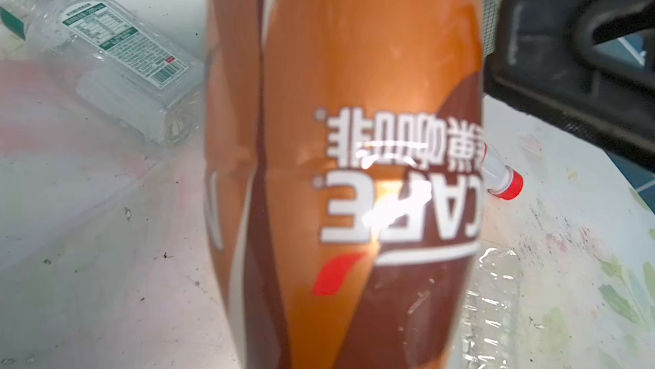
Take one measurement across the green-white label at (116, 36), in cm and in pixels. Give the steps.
Actual size ≈ 7.9 cm
Endpoints: (72, 5), (176, 79)
Size in the image = √((176 - 72)² + (79 - 5)²) = 128 px
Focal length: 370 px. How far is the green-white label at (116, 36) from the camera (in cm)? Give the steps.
Depth = focal length · actual size / size in the image = 370 · 7.9 / 128 = 22.8 cm
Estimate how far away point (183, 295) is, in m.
0.230
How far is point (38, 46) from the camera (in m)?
0.230
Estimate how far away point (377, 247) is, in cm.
5.3
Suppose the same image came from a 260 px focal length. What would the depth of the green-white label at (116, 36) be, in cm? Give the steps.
Depth = focal length · actual size / size in the image = 260 · 7.9 / 128 = 16.0 cm
